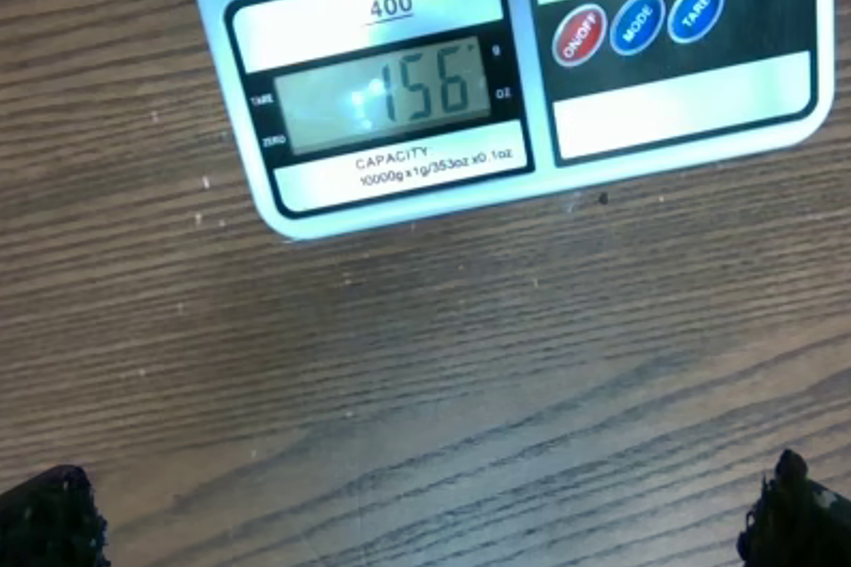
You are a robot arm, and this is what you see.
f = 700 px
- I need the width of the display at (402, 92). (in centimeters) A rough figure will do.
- roughly 2 cm
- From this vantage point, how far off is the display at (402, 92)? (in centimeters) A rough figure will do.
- Depth: 17 cm.
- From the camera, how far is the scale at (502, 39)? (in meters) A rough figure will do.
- Maybe 0.17 m.
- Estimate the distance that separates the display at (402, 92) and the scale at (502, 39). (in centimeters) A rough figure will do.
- Straight line: 3 cm.
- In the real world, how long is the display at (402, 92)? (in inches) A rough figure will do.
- It measures roughly 2 in.
